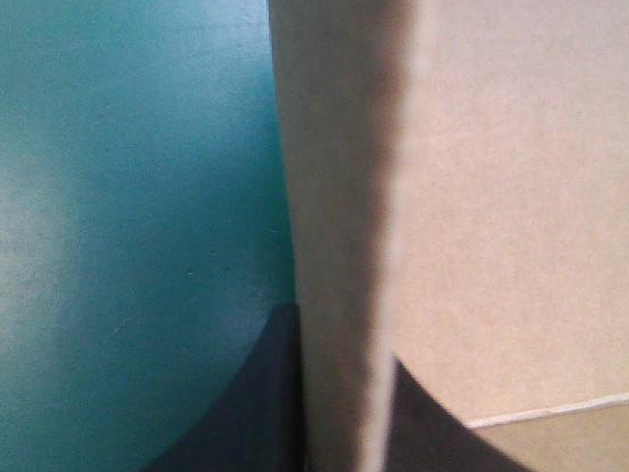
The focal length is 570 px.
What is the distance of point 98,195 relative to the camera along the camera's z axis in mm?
250

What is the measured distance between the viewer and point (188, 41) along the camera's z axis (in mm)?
247

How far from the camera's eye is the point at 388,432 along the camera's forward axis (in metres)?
0.073

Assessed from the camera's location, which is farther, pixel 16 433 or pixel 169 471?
pixel 16 433

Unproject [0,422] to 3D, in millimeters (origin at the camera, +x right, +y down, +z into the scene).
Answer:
(-136, 80, 255)

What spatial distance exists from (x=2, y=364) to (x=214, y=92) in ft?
0.484

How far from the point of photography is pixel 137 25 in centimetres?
24.3

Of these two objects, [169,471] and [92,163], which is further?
[92,163]

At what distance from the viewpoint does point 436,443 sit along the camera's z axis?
7.1 cm

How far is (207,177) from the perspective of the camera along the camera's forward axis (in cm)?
25.5

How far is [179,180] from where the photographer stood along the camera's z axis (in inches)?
9.99

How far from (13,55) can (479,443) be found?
24.3 cm

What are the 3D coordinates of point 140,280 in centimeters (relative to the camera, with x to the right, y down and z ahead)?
(-7.9, 2.0, 26.0)

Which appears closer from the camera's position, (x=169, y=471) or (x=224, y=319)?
(x=169, y=471)

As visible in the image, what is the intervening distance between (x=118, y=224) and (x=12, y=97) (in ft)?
0.225

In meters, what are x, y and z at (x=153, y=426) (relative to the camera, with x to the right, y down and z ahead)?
(-0.074, 0.087, 0.270)

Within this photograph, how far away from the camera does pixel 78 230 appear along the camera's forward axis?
25.0 cm

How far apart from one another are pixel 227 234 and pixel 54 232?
0.074 m

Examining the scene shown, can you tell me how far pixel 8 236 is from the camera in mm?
241
